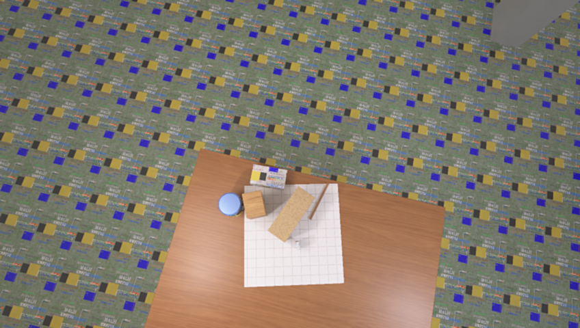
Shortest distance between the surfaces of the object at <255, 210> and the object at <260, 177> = 29 millimeters
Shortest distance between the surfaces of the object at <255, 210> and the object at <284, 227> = 32 millimeters
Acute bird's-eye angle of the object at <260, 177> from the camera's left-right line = 9 degrees
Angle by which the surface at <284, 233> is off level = 0 degrees
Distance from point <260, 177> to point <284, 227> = 199 millimeters
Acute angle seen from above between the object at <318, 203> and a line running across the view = 62 degrees
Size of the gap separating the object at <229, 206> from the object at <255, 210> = 11 millimeters
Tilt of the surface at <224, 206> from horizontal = 0 degrees
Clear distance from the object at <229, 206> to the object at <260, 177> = 58 millimeters
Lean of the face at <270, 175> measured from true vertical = 90 degrees
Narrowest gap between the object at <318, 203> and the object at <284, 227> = 20 millimeters
